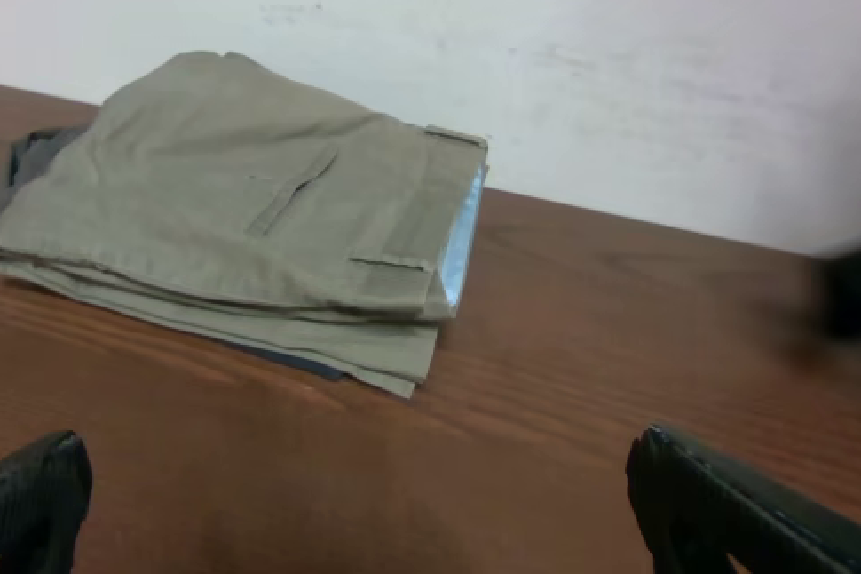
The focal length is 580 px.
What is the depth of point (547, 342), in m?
0.40
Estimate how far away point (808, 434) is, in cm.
36.4
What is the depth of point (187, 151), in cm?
41.3
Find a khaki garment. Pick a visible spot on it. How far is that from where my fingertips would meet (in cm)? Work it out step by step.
Where the fingertips would meet: at (354, 460), depth: about 9.5 cm
Khaki garment: at (240, 212), depth: about 36.9 cm
Ahead = object depth - fingertip depth = 36.9 - 9.5 = 27.4 cm
Right of the fingertips: about -7.6 cm
Down from the fingertips: about -6.1 cm
Distance = sqrt(ahead^2 + right^2 + down^2) = sqrt(27.4^2 + (-7.6)^2 + (-6.1)^2) = 29.1 cm
